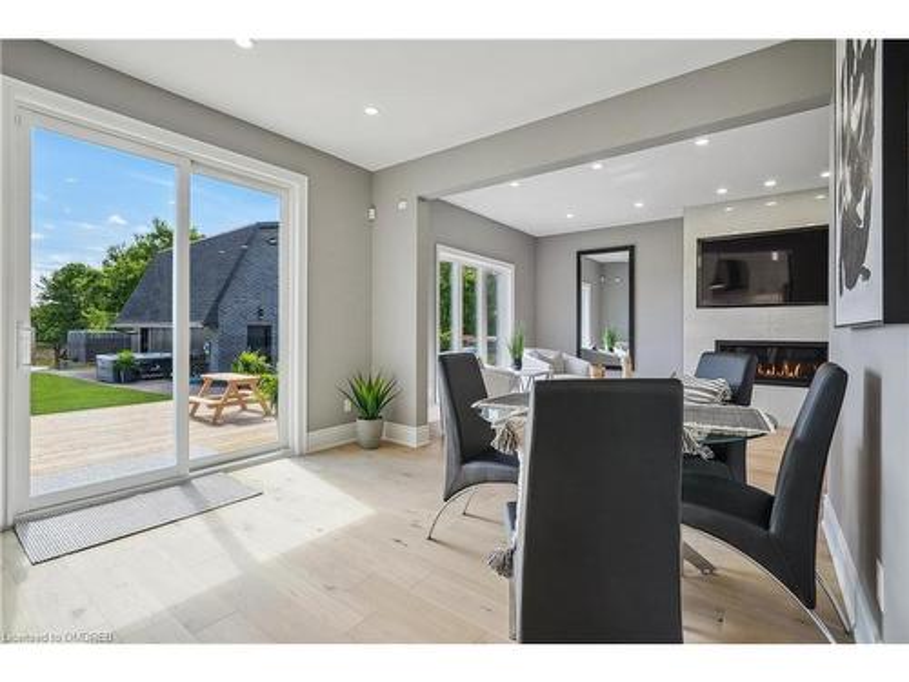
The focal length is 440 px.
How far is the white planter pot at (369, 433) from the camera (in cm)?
386.9
